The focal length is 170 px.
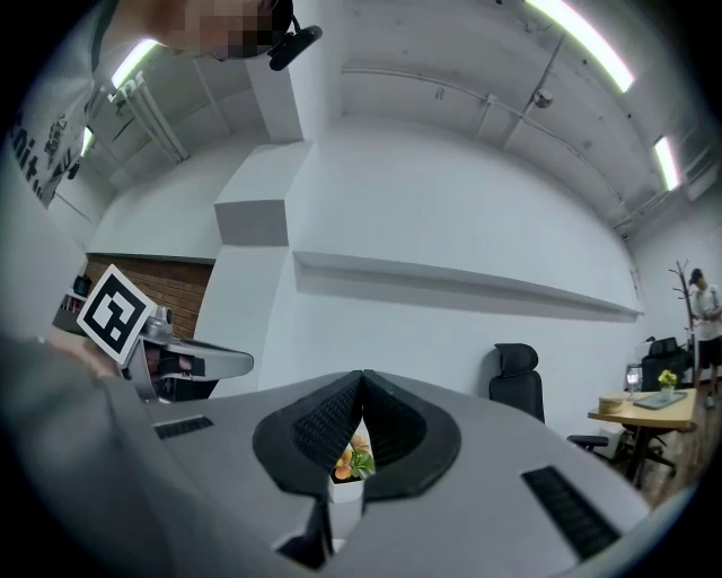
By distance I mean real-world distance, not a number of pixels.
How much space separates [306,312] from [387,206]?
691 millimetres

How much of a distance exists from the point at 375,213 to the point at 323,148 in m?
0.768

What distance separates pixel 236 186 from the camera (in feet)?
2.159

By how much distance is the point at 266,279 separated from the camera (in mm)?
673

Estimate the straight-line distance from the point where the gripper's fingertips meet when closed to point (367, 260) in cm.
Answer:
68.5

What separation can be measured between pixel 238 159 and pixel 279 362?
1661 mm

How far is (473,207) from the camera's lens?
884 mm

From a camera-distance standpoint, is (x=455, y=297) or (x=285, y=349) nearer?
(x=285, y=349)

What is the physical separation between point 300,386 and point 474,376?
0.987m

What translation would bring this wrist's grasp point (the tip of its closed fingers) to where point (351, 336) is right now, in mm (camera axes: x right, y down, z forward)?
(-47, 181, 683)

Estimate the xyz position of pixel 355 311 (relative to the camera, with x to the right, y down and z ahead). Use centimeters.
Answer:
(-3.3, 11.4, 82.8)

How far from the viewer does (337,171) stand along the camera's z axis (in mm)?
936

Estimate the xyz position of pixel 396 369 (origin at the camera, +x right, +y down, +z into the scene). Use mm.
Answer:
(158, 384, 746)

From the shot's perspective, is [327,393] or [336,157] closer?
[327,393]

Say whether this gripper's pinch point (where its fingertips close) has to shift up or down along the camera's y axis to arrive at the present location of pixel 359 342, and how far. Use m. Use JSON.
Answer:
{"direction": "down", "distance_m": 0.206}

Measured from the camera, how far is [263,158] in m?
0.737

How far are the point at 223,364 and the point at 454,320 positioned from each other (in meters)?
0.935

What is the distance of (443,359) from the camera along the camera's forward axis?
0.765m

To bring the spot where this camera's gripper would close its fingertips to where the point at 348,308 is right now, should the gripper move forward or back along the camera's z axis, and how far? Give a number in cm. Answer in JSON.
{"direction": "forward", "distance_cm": 72.4}

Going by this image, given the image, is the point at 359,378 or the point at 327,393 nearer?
the point at 327,393

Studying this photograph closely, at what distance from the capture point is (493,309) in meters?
0.849

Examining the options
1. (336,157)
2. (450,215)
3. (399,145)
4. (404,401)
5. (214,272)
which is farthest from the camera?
(399,145)

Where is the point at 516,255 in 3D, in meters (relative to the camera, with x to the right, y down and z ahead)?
(0.893, -0.187, 0.787)

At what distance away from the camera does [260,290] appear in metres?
0.657

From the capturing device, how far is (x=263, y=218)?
66.1cm

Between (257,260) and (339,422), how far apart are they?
0.804m

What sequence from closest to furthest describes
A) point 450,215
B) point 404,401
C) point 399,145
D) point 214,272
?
point 404,401
point 214,272
point 450,215
point 399,145
